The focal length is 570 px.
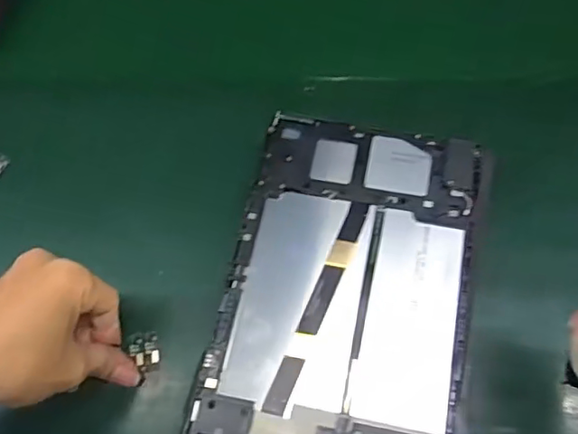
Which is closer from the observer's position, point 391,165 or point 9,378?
point 9,378

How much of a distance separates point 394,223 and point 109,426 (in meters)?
0.228

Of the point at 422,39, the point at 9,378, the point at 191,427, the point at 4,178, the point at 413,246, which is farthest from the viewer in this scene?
the point at 422,39

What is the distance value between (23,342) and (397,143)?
0.261 meters

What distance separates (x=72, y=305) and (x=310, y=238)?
14.7cm

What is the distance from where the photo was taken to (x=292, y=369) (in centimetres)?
34.4

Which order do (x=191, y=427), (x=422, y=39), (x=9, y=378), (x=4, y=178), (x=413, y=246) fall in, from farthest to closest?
(x=422, y=39) → (x=4, y=178) → (x=413, y=246) → (x=191, y=427) → (x=9, y=378)

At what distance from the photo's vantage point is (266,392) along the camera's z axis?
13.26 inches

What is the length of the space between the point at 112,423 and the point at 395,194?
239mm

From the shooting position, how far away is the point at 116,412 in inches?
14.98

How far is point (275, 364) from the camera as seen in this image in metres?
0.343

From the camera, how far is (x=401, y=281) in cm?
35.7

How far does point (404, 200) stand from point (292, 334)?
0.116 meters

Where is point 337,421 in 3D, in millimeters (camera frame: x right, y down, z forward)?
(28, 117, 325)

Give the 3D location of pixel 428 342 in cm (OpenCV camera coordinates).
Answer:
(8.5, 7.6, 34.2)

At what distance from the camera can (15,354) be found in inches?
11.65

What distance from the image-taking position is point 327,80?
1.474ft

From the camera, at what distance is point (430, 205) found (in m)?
0.375

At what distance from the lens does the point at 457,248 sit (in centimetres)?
36.2

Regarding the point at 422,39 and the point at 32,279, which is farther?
the point at 422,39

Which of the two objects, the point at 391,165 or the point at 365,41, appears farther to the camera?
the point at 365,41

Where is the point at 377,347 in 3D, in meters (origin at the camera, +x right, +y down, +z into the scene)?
(0.055, 0.080, 0.347)

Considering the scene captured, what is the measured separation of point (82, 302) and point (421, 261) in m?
0.205
